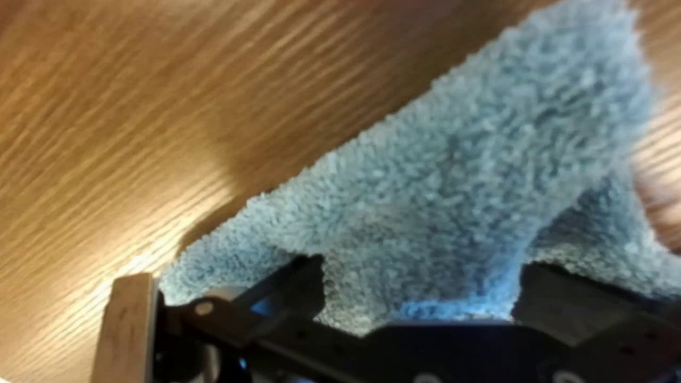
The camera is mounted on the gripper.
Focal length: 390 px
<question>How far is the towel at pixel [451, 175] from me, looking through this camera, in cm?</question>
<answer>The depth is 10.9 centimeters.</answer>
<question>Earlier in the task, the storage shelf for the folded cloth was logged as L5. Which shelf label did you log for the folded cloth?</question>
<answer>L5</answer>
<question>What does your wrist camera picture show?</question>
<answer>It shows a fuzzy blue-grey cloth on a brown wood-grain surface, with black gripper parts at the bottom edge.</answer>
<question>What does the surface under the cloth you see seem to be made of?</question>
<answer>Wood, or a wood-look material</answer>
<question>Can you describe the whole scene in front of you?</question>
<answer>A fluffy blue-grey cloth lies bunched up across a brown surface with a striped wood grain. Dark gripper parts reach in along the bottom edge, close against the cloth, and light reflects off the surface at the left.</answer>
